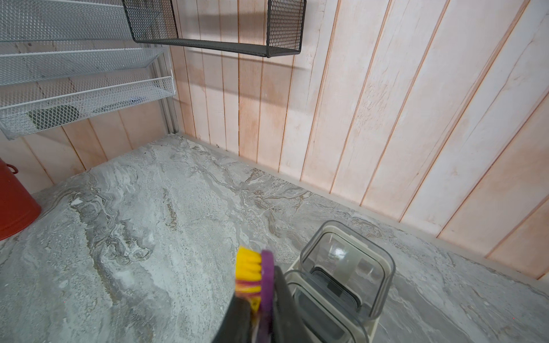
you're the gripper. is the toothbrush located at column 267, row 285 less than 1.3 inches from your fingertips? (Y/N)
Y
